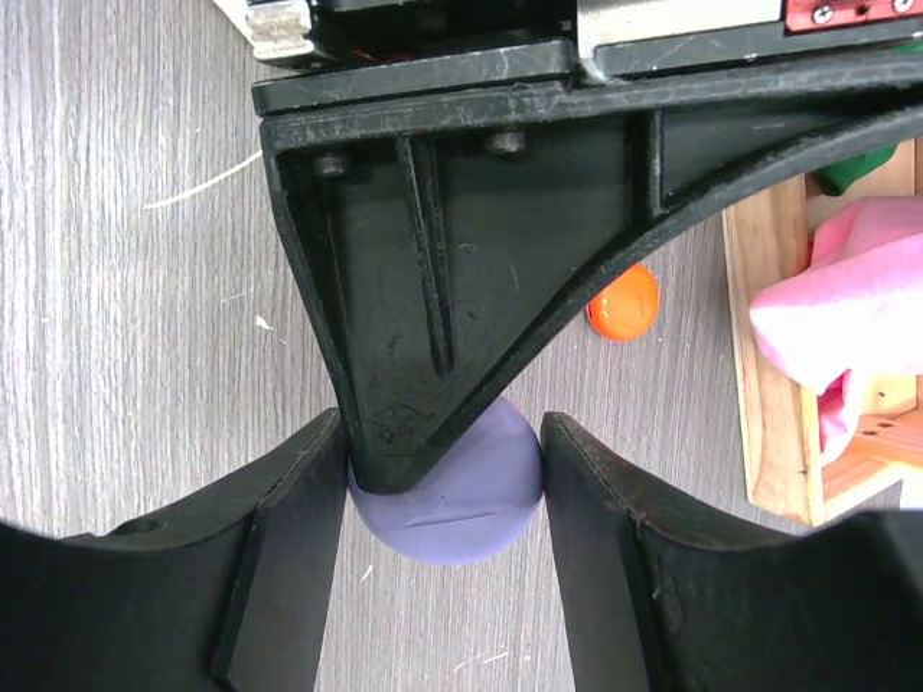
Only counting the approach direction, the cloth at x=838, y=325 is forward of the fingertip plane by thirteen centimetres.
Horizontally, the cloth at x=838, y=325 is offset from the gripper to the right.
